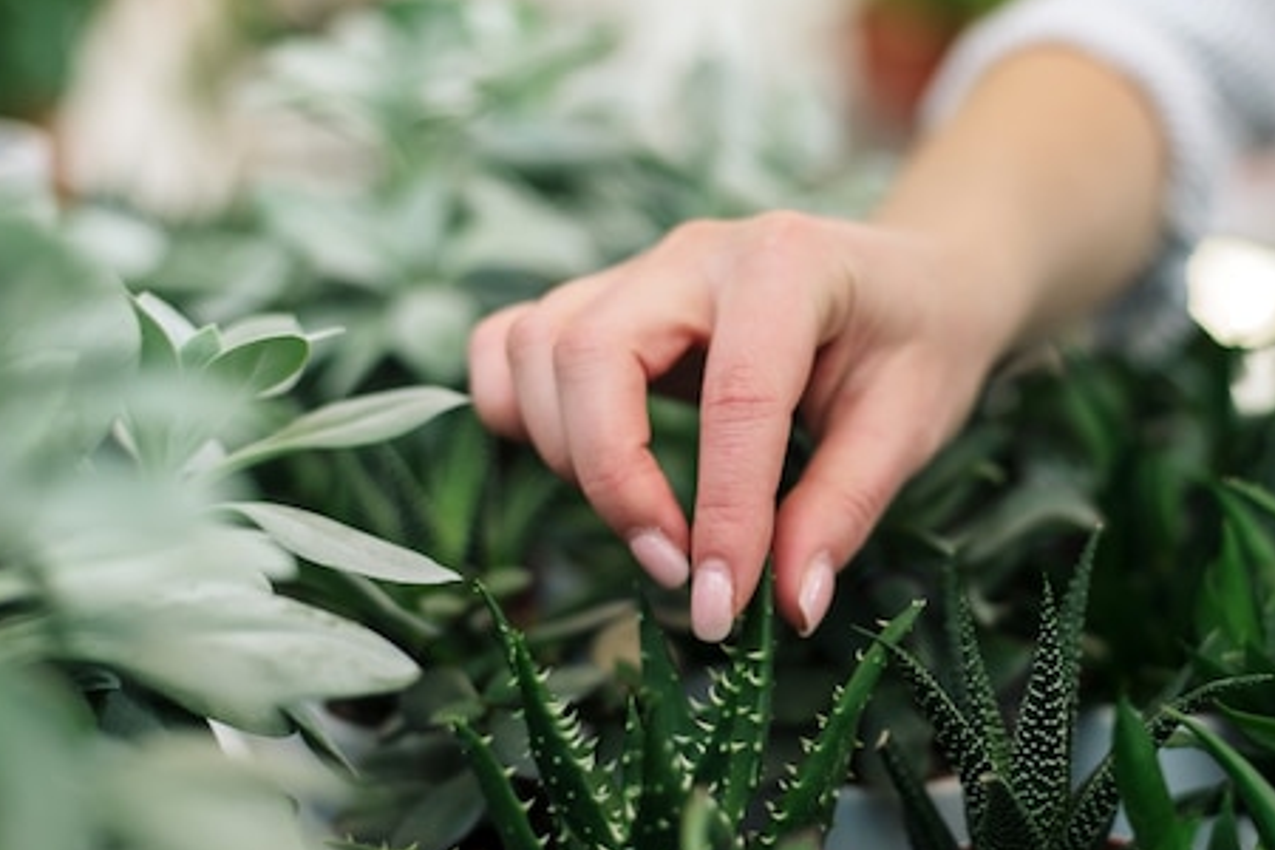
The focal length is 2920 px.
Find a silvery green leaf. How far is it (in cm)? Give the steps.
Position in the image: (242, 653)
Endpoints: (69, 633), (417, 672)
Apparent size = sqrt((417 - 69)^2 + (672 - 633)^2) = 350 px
Real size ≈ 5.5 cm
Depth = focal length * real size / apparent size = 2920 * 5.5 / 350 = 45.9 cm
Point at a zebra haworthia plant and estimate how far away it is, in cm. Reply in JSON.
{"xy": [644, 794], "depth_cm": 50.5}
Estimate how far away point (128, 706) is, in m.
0.513
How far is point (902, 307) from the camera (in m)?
0.672
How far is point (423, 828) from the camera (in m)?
0.574
